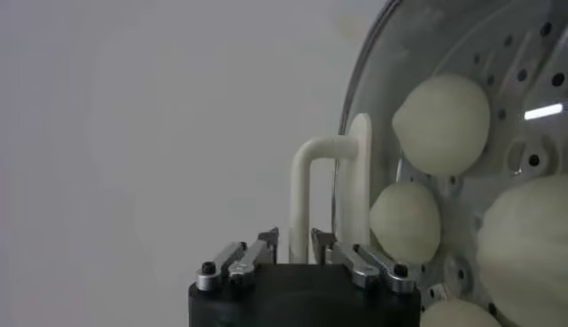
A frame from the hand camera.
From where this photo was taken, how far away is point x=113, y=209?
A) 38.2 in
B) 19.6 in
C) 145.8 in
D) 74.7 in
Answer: B) 19.6 in
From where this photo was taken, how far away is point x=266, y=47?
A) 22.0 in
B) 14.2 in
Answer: A) 22.0 in
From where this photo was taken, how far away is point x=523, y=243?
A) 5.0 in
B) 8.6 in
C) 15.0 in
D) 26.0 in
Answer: A) 5.0 in
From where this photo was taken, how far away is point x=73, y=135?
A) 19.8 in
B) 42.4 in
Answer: A) 19.8 in
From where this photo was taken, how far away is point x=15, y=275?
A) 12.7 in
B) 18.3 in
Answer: B) 18.3 in
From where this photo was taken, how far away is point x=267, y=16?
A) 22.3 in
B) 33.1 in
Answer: A) 22.3 in
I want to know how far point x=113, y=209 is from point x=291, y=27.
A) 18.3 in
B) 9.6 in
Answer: A) 18.3 in
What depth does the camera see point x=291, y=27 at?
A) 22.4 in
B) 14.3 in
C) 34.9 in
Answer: A) 22.4 in
